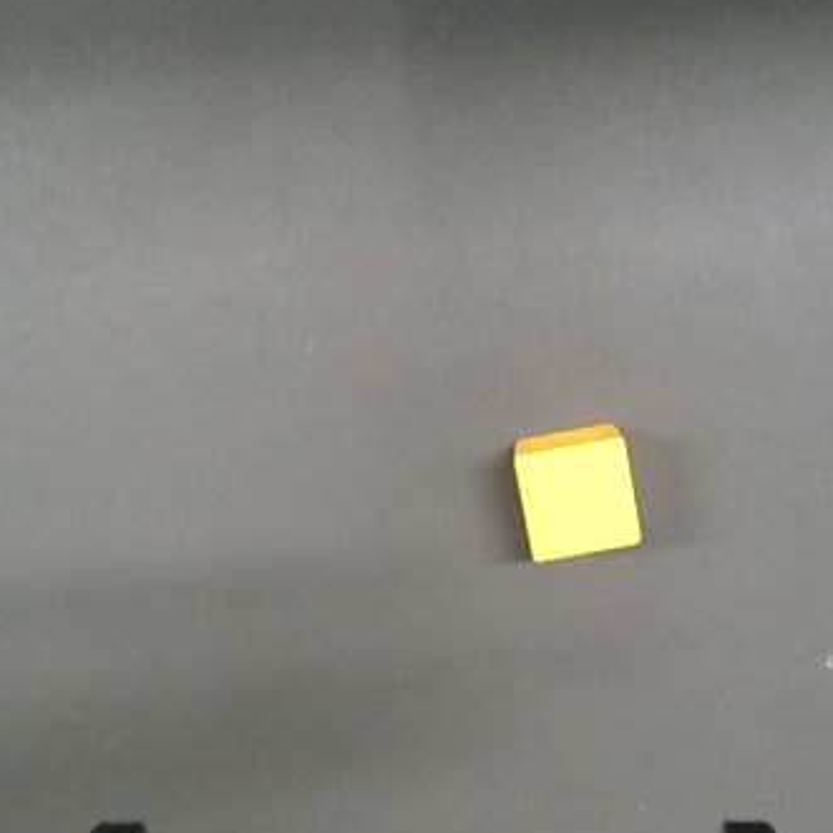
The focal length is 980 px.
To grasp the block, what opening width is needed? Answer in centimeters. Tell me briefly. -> Somewhere near 5.2 cm.
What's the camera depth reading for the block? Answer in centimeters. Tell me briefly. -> Maybe 43.9 cm.
